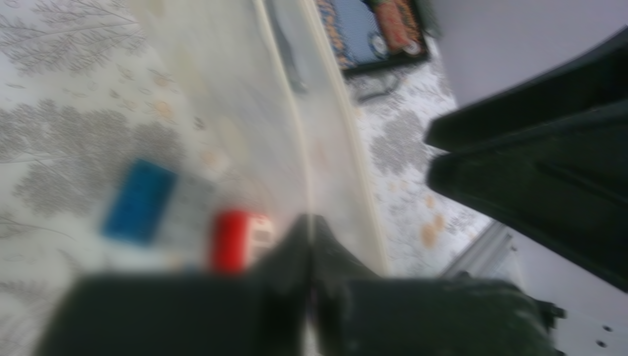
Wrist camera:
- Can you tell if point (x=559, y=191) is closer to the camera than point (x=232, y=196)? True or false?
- True
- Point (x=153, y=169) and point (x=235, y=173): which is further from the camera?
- Point (x=235, y=173)
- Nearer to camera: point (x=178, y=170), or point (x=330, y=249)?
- Point (x=330, y=249)
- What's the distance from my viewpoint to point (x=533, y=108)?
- 13.7 centimetres
